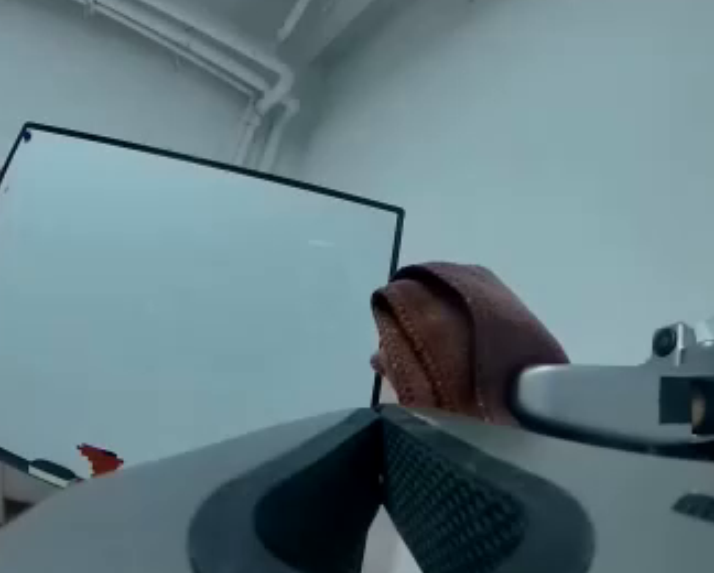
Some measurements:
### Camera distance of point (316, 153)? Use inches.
~84.7 in

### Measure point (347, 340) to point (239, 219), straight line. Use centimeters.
~42.8 cm

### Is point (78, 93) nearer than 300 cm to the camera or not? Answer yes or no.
yes

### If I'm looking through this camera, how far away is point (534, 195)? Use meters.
~0.870 m

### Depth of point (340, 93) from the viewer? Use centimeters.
~211.3 cm

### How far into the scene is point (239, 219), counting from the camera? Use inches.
~33.3 in

